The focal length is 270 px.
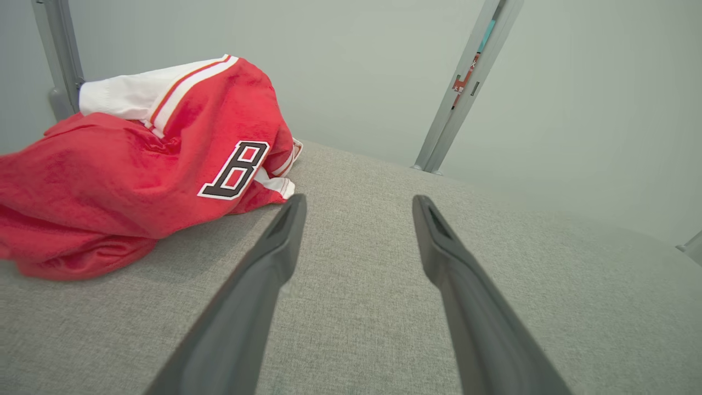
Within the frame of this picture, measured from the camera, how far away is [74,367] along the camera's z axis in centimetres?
14.6

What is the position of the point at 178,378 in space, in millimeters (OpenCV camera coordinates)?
(-33, 36, 49)

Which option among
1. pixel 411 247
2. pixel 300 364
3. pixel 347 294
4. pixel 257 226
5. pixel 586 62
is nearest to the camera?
pixel 300 364

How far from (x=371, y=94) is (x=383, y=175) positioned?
353mm

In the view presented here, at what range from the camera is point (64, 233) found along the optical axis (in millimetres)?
165

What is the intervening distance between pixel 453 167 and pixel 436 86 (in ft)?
0.78

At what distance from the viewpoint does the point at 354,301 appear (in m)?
0.22

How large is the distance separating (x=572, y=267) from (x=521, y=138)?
484mm

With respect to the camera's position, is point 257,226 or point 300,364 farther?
point 257,226

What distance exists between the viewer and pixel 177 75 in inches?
8.70

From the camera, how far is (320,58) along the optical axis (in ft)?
2.11

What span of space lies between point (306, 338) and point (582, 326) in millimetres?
271

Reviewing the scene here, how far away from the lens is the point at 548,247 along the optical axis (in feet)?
1.15

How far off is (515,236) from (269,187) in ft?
1.05

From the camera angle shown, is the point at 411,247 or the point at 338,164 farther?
the point at 338,164

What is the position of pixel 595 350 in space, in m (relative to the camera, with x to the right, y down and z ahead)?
(0.228, 0.151, 0.235)

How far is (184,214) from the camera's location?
17.6cm

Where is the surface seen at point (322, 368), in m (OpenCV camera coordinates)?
(-0.019, 0.121, 0.178)

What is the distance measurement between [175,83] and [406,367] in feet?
0.93

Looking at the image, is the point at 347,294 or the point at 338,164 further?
the point at 338,164

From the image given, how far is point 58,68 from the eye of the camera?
1.937 feet

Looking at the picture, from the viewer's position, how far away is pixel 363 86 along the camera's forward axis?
66.9 centimetres

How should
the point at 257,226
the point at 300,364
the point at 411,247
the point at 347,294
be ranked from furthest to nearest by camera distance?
the point at 411,247 > the point at 257,226 > the point at 347,294 > the point at 300,364
